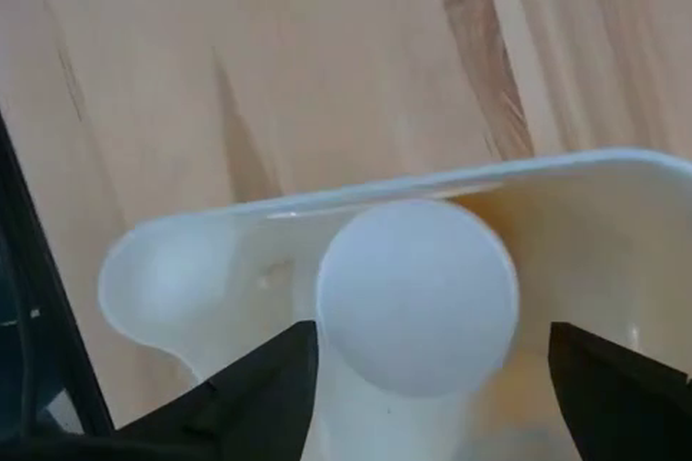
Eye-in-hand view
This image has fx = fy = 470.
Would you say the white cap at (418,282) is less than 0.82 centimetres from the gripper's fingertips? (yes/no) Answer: No.
